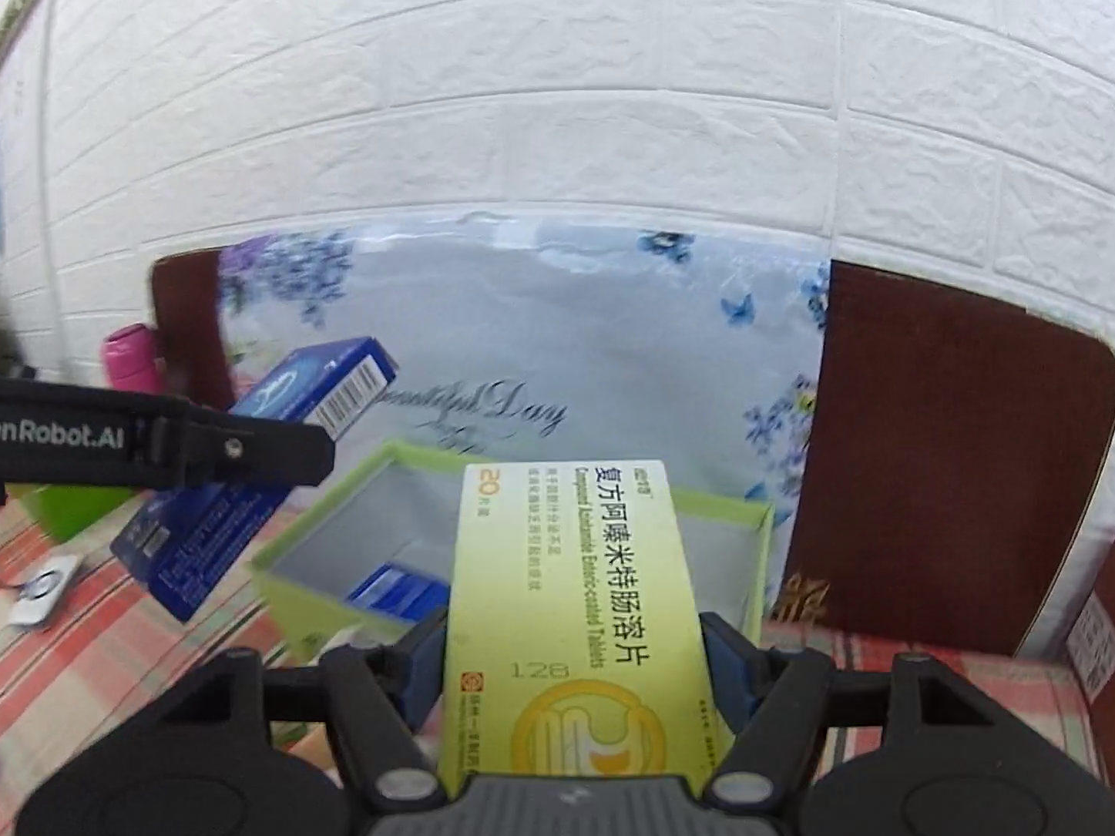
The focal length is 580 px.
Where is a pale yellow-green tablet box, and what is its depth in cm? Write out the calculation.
Location: (572, 583)
Opposite edges: (447, 626), (699, 624)
Size in the image = sqrt((699 - 447)^2 + (626 - 624)^2) = 252 px
Actual size ≈ 5.9 cm
Depth = focal length * actual size / size in the image = 580 * 5.9 / 252 = 13.6 cm
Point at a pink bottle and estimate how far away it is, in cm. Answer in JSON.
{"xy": [133, 360], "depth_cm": 44.4}
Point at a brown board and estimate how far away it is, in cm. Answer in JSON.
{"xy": [942, 460], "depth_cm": 29.5}
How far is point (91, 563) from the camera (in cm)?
40.8
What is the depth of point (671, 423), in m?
0.35
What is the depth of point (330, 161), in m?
0.36
